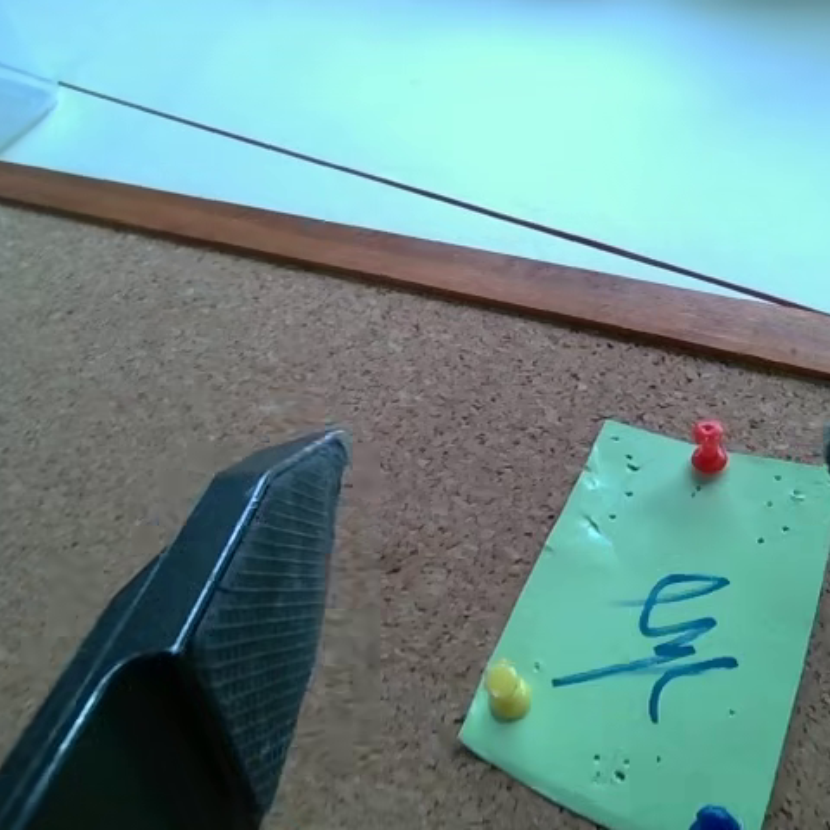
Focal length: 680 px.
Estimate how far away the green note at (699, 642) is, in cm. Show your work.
Actual size ≈ 5.5 cm
Opposite edges: (520, 597), (801, 669)
Apparent size = √((801 - 520)² + (669 - 597)²) = 290 px
Distance from the camera = focal length · actual size / apparent size = 680 · 5.5 / 290 = 12.9 cm
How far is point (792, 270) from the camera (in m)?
0.19
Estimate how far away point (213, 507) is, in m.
0.07
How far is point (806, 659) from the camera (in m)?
0.13
